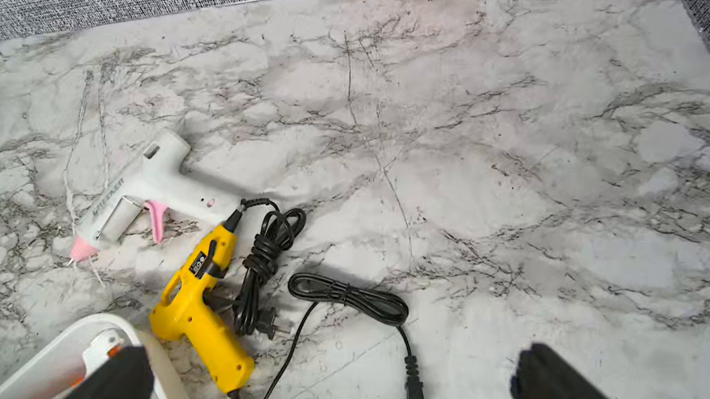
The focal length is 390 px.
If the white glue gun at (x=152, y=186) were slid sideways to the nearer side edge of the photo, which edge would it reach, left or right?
left
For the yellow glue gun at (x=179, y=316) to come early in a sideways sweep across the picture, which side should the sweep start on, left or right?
left
